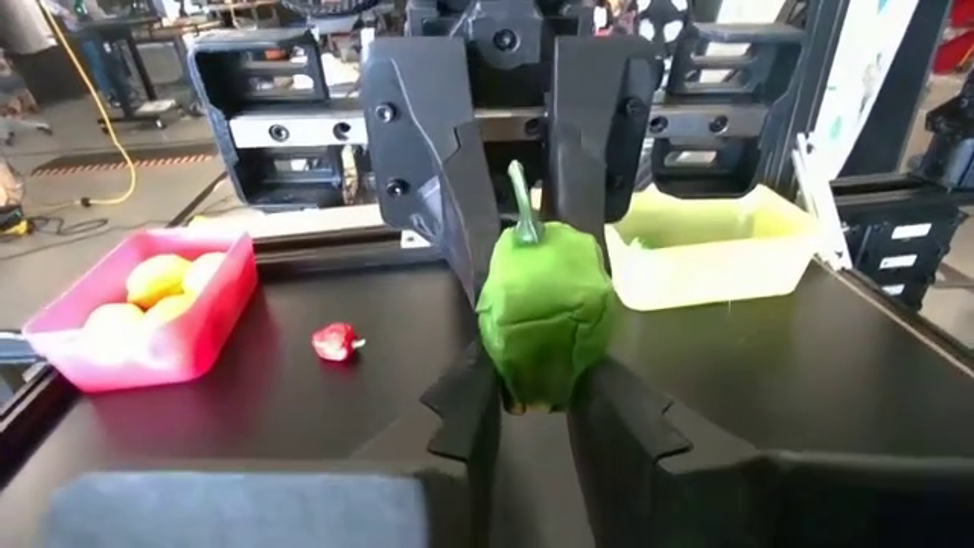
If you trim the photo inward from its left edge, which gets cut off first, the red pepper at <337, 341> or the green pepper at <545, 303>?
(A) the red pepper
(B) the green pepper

A

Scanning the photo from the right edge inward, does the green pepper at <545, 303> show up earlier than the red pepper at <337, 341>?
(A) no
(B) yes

B

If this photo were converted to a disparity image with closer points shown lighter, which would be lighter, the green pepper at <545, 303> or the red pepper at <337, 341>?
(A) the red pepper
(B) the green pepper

B

